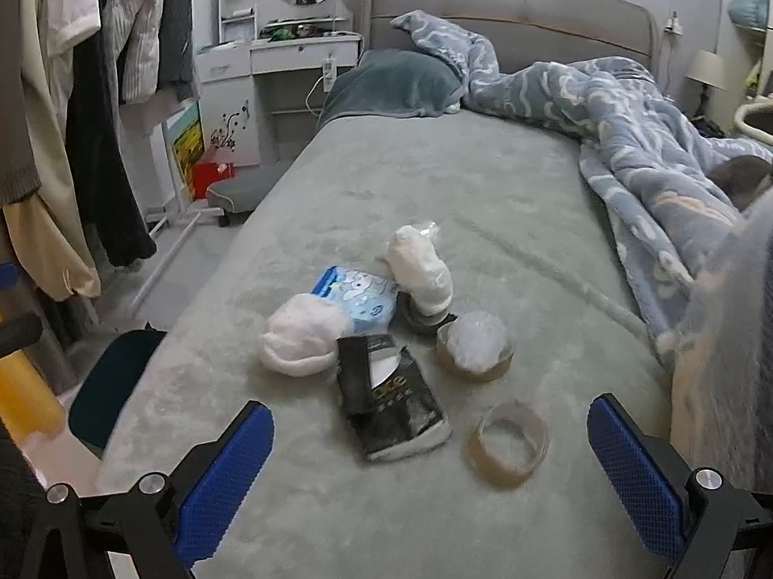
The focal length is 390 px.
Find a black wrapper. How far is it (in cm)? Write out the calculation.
Position in the image: (393, 399)
Endpoints: (343, 414), (422, 375)
Size in pixels = √((422 − 343)² + (414 − 375)²) = 88 px
Physical size ≈ 5.5 cm
Distance from the camera = focal length × physical size ÷ size in pixels = 390 × 5.5 ÷ 88 = 24.4 cm
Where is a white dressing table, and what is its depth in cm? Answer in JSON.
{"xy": [279, 64], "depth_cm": 140.2}
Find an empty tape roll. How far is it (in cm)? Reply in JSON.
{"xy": [507, 443], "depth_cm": 22.8}
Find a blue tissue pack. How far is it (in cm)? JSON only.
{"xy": [358, 298], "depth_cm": 31.9}
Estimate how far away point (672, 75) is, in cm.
172.4
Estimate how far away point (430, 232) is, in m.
0.385
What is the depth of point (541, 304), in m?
0.347
